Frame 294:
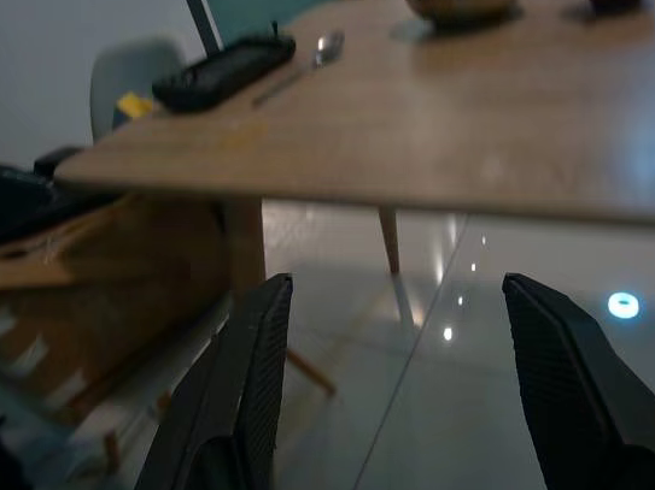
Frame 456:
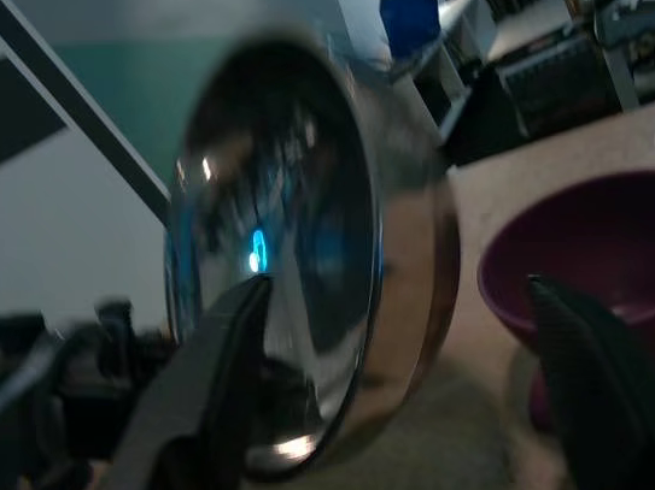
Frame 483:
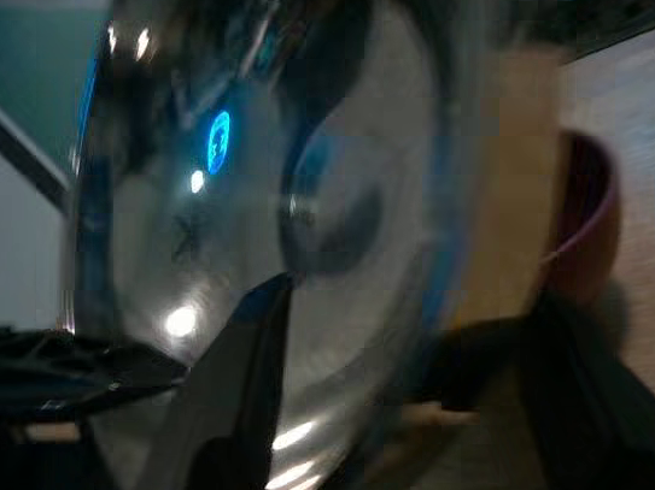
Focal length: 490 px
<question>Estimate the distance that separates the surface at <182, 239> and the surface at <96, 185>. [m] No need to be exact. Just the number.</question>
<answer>0.05</answer>
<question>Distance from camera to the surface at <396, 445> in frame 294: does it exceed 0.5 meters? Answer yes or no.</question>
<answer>yes</answer>
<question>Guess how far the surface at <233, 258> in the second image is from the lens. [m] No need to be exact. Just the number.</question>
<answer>0.28</answer>
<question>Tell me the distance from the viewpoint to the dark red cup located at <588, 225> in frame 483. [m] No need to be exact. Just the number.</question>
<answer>0.15</answer>
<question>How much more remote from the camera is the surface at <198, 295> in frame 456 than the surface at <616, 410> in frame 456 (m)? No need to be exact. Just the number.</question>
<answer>0.22</answer>
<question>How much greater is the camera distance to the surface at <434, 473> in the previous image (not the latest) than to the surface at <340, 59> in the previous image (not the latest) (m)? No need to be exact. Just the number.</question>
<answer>0.08</answer>
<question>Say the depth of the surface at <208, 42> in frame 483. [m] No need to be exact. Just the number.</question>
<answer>0.20</answer>
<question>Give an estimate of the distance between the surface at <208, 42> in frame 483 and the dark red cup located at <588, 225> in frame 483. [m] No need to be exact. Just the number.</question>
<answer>0.16</answer>
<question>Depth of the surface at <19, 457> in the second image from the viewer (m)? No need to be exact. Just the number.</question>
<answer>0.22</answer>
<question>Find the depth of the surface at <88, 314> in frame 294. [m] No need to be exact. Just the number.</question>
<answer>0.57</answer>
